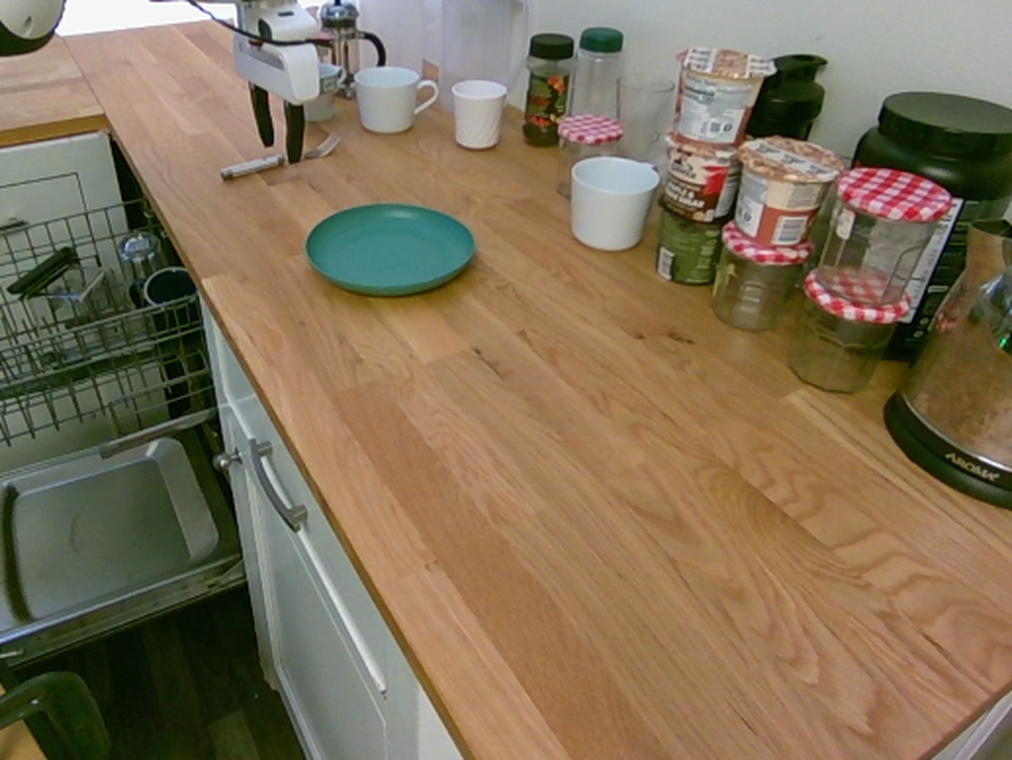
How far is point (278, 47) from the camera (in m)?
0.961
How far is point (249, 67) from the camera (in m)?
1.083
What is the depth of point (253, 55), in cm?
105.9
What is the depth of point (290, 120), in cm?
103.6
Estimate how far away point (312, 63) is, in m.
0.977
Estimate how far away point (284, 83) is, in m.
0.994
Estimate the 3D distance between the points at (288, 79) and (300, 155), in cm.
13.4
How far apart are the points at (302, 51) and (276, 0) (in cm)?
7.4
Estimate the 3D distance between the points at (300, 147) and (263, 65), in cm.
12.1
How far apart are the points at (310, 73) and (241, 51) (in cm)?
17.2
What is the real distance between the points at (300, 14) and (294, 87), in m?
0.097
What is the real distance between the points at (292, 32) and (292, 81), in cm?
6.0
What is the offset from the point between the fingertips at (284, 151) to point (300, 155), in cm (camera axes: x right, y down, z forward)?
2.9, 1.2, -3.7
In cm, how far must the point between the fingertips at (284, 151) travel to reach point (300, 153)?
5.0
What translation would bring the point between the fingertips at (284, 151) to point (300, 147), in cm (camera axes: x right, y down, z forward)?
3.0, 0.3, -4.5
